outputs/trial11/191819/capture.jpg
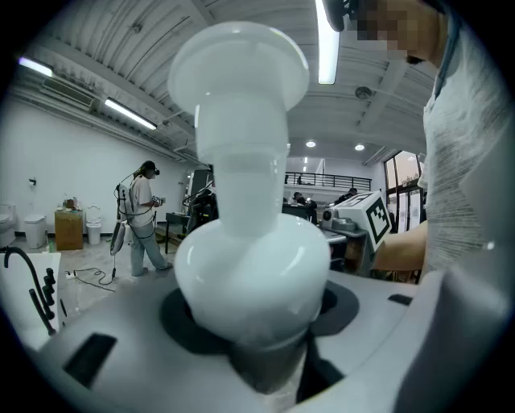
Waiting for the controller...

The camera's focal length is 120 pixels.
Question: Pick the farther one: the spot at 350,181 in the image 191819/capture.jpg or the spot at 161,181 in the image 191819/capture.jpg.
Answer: The farther one is the spot at 350,181 in the image 191819/capture.jpg.

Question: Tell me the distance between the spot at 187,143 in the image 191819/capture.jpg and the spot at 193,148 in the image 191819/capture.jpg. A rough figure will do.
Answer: 0.3 m

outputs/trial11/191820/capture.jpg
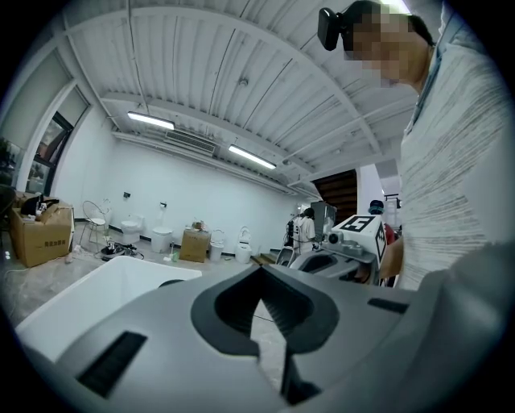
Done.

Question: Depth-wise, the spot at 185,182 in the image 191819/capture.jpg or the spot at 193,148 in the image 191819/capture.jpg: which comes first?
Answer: The spot at 193,148 in the image 191819/capture.jpg is in front.

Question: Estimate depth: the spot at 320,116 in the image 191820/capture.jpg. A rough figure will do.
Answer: Estimated at 1.6 m.

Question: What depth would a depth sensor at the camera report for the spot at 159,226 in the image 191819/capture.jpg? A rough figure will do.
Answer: The depth is 3.2 m.

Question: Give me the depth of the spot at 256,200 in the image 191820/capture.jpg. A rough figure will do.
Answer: The camera is 4.1 m from the spot at 256,200 in the image 191820/capture.jpg.

